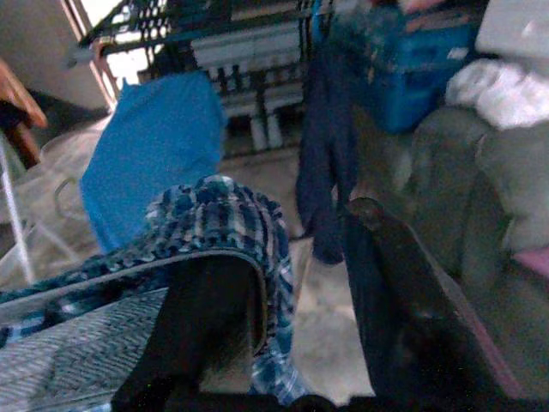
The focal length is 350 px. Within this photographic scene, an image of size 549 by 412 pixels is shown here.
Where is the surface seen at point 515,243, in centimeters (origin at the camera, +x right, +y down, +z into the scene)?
(42.9, 7.6, 61.2)

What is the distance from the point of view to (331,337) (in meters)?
0.97

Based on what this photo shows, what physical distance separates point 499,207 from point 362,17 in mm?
700

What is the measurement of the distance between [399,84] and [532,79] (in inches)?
11.05

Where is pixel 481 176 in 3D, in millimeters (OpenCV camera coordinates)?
(415, -48, 691)

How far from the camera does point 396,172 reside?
98.6 cm

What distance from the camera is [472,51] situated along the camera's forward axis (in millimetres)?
846

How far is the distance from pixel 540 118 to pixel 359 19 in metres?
0.60

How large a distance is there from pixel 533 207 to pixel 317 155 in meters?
0.38

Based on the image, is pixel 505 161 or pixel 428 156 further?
pixel 428 156

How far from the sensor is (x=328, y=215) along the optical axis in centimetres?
72.9

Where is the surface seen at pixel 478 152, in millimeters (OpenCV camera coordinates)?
(408, -96, 691)

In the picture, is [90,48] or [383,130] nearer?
[90,48]

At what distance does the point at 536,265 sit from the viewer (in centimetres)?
57.2

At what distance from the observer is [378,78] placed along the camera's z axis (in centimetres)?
94.9

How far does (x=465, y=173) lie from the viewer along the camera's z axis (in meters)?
0.76

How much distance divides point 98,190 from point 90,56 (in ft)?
0.75

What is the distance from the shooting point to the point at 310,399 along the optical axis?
2.41 inches

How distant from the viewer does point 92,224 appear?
622 millimetres

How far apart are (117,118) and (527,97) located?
76.5 cm

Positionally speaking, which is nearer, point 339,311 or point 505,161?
point 505,161
